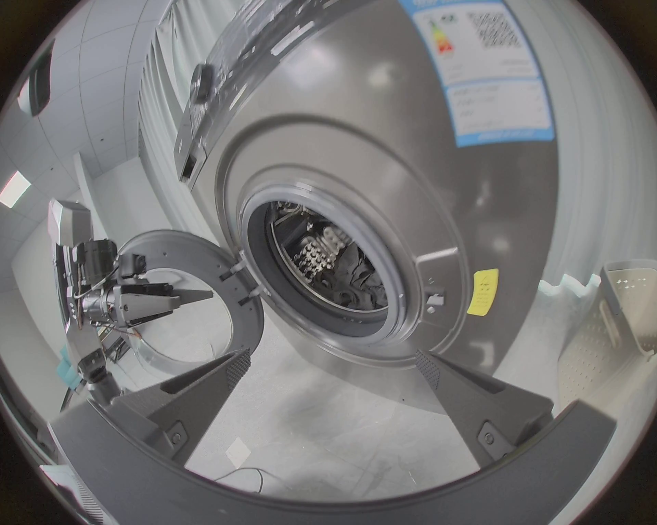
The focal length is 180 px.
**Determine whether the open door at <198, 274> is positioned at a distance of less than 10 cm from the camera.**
No

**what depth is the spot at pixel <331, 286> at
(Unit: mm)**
498

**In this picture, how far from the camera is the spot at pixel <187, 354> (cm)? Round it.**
39

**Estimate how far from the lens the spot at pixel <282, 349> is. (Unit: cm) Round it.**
79

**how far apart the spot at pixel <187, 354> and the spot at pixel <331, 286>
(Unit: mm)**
477

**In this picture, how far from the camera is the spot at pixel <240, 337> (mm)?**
415

